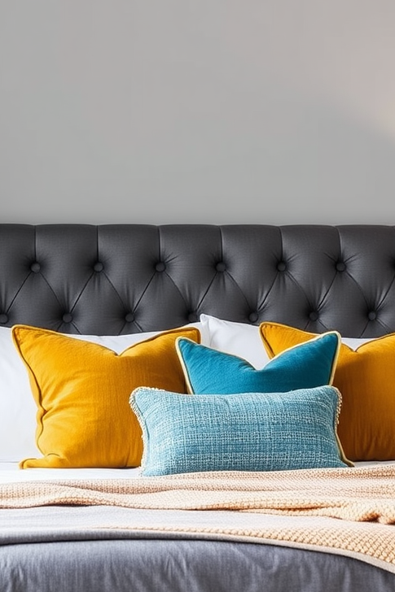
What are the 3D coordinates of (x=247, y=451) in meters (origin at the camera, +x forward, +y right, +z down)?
(2.34, 0.11, 0.34)

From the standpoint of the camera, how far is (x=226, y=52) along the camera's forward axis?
3502 millimetres

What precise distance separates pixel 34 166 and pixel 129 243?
0.41 m

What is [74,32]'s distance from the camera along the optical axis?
344 centimetres

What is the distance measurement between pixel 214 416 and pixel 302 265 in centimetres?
109

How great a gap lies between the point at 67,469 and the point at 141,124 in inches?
51.6

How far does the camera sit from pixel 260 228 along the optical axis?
11.1 ft

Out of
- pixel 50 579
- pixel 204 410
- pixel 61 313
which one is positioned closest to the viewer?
pixel 50 579

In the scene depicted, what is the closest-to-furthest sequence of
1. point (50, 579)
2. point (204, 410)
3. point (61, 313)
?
point (50, 579), point (204, 410), point (61, 313)

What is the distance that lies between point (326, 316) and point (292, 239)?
0.26 metres

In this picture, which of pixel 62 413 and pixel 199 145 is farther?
pixel 199 145

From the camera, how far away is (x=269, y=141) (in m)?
3.51

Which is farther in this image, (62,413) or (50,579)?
(62,413)

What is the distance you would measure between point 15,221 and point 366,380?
4.18 feet

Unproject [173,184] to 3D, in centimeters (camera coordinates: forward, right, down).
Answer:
(347, -8, -36)

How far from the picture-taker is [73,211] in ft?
11.2

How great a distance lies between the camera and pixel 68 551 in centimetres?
164

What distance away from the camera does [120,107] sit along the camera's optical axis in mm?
3449

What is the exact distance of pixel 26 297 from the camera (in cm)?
325

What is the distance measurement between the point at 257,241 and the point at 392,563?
1.81 metres

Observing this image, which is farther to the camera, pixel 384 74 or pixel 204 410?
pixel 384 74

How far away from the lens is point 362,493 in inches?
78.6

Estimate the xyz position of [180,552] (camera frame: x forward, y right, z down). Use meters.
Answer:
(1.65, -0.03, 0.40)
